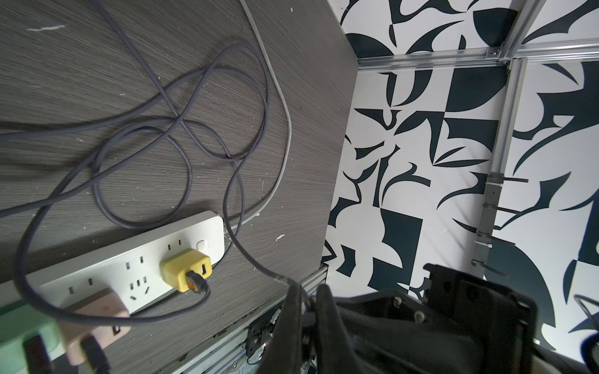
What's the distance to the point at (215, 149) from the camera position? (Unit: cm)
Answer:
32.0
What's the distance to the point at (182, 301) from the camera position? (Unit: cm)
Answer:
32.2
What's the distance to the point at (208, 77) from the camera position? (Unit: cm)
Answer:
29.1
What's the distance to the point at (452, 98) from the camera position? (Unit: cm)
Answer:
66.1
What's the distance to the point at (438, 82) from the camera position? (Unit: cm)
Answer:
68.4
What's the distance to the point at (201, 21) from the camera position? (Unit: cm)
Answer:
26.8
